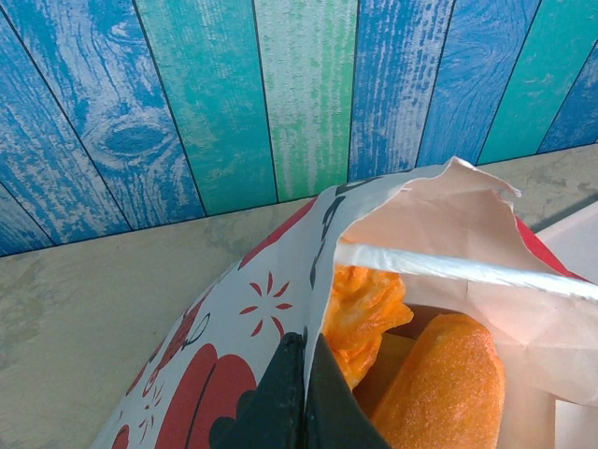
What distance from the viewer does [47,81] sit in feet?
1.04

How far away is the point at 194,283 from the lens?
392 millimetres

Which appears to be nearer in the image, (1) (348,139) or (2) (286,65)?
(2) (286,65)

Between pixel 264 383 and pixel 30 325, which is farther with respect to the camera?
pixel 30 325

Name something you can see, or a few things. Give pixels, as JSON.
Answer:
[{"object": "paper bag", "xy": [234, 318]}]

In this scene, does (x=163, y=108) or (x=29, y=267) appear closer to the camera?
(x=163, y=108)

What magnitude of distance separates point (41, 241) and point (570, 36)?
2.155 feet

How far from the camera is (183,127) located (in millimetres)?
379

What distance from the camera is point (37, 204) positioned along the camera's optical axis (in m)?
0.41

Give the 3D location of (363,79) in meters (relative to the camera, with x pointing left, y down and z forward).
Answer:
(-0.066, -0.152, 0.383)

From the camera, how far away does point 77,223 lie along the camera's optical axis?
17.19 inches

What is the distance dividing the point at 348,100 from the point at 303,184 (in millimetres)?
123

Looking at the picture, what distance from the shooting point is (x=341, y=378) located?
6.8 centimetres

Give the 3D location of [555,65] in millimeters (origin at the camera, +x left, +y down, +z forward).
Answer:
(-296, -184, 419)

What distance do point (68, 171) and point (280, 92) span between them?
24.0 centimetres

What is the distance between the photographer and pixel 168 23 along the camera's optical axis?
306 millimetres

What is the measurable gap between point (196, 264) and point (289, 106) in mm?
200

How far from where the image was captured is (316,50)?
350mm
